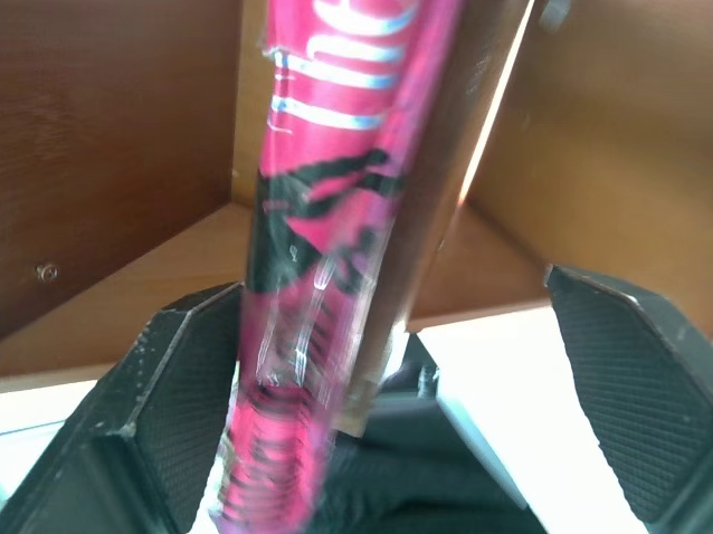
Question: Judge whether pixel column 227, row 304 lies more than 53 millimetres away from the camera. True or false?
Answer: True

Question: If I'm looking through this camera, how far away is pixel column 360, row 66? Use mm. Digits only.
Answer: 63

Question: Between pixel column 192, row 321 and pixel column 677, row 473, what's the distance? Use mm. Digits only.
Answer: 76

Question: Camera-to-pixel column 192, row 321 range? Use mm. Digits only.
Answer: 72

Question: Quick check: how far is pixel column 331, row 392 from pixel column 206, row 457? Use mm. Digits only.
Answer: 25

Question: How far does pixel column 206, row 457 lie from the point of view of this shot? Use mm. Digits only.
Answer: 77

